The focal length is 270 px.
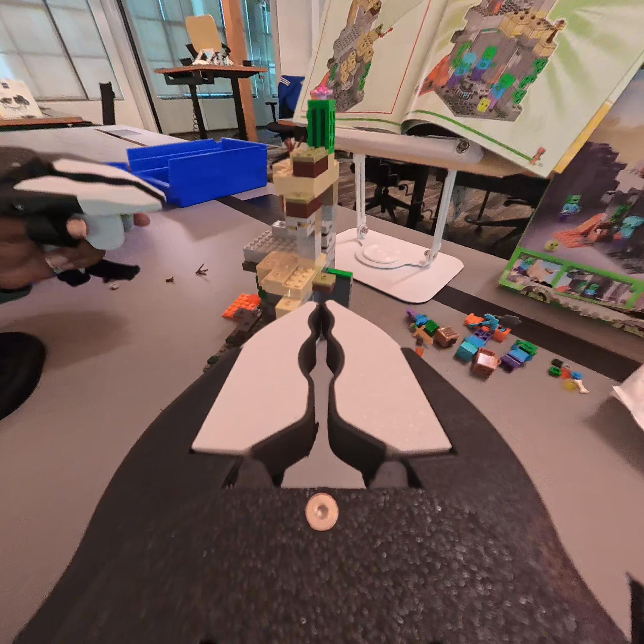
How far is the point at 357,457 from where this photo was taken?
0.071 metres

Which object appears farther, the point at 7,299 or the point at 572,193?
the point at 572,193

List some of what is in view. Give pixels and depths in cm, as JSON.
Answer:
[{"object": "orange plate", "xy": [244, 303], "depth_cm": 35.0}, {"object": "white stand", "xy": [400, 265], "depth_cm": 42.0}, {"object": "green cactus", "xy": [320, 122], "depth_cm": 19.3}, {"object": "blue bin", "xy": [202, 170], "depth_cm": 63.3}, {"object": "partly built lego model", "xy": [306, 216], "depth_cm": 18.8}, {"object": "open instruction book", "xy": [453, 59], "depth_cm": 24.4}]

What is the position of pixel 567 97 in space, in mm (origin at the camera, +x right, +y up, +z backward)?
(199, 182, -220)

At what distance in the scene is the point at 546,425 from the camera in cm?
22.6

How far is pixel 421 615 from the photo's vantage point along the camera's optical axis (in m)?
0.038

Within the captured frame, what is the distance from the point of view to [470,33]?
23.7cm

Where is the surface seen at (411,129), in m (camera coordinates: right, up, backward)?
(0.103, 0.221, -0.310)

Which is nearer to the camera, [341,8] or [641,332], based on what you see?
[641,332]

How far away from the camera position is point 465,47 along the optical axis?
0.785 feet

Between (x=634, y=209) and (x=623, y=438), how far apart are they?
0.228m

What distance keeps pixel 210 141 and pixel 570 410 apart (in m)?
1.011

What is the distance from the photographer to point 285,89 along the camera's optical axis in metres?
3.830

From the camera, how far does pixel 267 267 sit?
0.750 ft

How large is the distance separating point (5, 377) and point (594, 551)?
463mm

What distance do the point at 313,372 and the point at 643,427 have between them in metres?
0.257

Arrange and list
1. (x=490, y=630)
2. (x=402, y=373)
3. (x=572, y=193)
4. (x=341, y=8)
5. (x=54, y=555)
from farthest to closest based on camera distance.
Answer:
(x=341, y=8)
(x=572, y=193)
(x=54, y=555)
(x=402, y=373)
(x=490, y=630)

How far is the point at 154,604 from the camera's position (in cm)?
4.0
